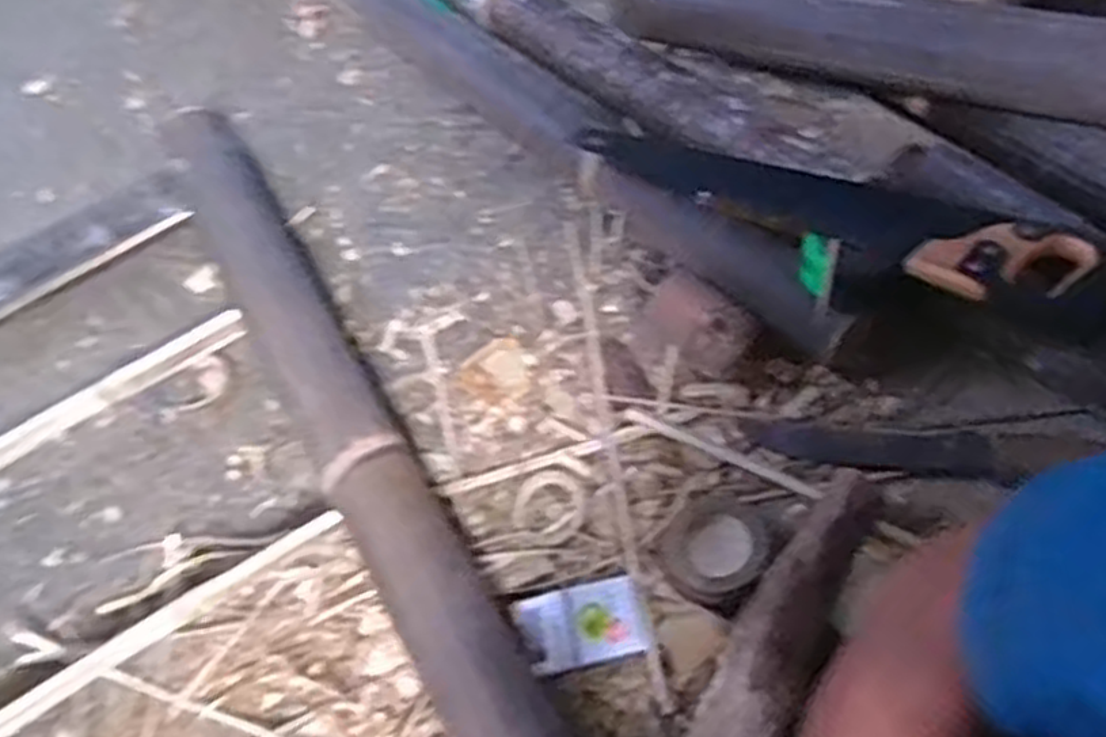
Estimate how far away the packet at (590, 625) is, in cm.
68.3
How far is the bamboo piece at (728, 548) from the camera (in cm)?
69.8
